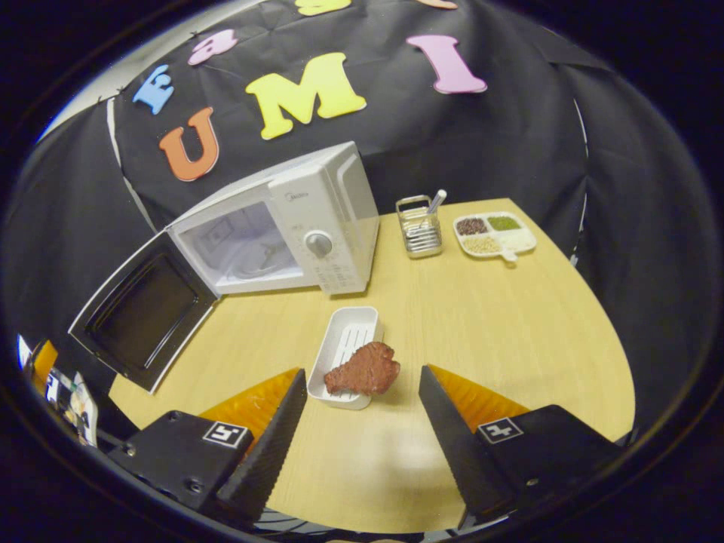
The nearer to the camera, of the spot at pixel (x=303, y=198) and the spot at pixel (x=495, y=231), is the spot at pixel (x=303, y=198).
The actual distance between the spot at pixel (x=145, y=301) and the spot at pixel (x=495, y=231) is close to 75.8 centimeters.
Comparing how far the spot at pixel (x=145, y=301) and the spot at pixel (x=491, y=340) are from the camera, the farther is the spot at pixel (x=145, y=301).
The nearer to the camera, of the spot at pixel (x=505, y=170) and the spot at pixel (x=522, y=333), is the spot at pixel (x=522, y=333).
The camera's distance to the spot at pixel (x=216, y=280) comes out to 52.2 centimeters.
